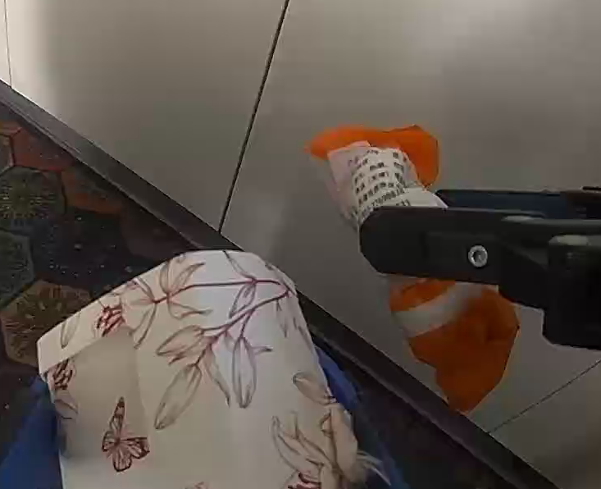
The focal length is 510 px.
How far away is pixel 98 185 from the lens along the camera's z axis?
0.703m

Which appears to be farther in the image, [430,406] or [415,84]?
[430,406]

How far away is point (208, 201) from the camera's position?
1.844 ft

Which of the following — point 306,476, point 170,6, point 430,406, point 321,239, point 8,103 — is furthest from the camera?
point 8,103

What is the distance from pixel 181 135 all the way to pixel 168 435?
472 millimetres

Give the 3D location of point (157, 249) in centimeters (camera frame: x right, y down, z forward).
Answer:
(-19.6, 0.6, 67.1)

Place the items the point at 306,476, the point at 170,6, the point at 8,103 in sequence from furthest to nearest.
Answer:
the point at 8,103 → the point at 170,6 → the point at 306,476

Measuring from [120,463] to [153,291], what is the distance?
0.118 feet

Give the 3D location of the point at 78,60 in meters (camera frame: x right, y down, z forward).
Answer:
(-0.254, -0.223, 0.526)

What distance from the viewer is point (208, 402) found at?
0.085 m

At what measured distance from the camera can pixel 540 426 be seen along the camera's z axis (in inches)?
18.38

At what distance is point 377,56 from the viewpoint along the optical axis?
0.359 metres

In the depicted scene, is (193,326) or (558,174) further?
(558,174)

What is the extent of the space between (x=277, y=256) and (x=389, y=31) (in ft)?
0.936

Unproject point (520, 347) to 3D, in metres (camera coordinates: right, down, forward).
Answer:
(0.209, 0.092, 0.434)

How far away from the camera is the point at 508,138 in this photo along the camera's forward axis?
342 mm

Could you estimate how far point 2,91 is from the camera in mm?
735

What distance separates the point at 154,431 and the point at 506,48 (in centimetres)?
32.3

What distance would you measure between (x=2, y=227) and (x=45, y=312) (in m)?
0.152

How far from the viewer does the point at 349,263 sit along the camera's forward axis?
1.654ft

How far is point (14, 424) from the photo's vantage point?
0.275ft

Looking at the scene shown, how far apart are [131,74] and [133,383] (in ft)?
1.588

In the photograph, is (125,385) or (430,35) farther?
(430,35)
